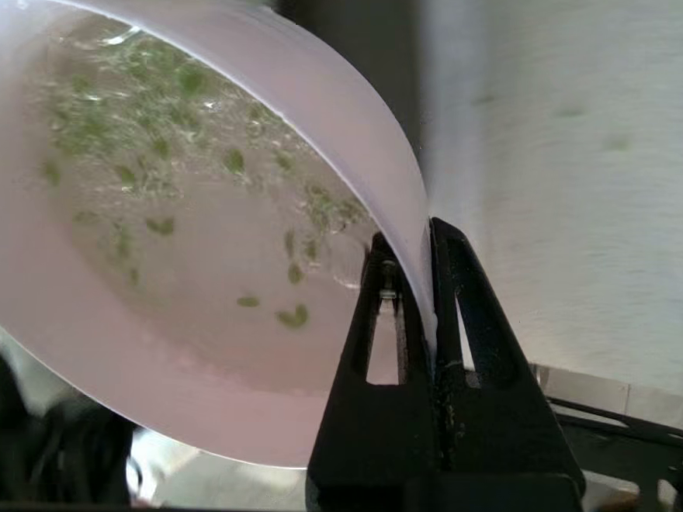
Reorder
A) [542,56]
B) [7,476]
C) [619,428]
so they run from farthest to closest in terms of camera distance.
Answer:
[7,476], [619,428], [542,56]

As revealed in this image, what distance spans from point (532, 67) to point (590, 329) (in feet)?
0.644

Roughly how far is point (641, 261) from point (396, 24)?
0.740 ft

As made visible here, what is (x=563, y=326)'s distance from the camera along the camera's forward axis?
37.5cm

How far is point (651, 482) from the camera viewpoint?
39.0cm

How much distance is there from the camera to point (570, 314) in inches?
14.48

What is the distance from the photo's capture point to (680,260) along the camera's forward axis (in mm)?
308

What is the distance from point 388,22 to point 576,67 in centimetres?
12.2

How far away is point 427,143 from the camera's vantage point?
35.4 centimetres

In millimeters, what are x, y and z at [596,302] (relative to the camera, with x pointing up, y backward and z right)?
(-34, -352, 186)

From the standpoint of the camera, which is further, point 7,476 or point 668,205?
point 7,476

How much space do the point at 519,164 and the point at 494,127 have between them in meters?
0.030

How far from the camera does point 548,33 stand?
282 mm

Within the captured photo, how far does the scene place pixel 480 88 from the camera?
0.317m

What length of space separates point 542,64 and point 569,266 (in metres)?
0.142

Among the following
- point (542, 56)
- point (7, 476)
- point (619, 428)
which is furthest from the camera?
point (7, 476)

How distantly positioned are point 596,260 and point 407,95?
174 millimetres

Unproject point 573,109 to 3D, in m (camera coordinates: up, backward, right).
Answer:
(0.090, -0.297, 0.142)

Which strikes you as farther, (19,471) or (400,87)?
(19,471)

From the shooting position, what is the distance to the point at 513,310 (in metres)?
0.391

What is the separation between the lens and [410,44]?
326 millimetres

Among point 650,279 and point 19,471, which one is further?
point 19,471

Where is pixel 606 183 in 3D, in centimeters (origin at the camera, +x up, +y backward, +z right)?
(4.7, -30.9, 17.0)
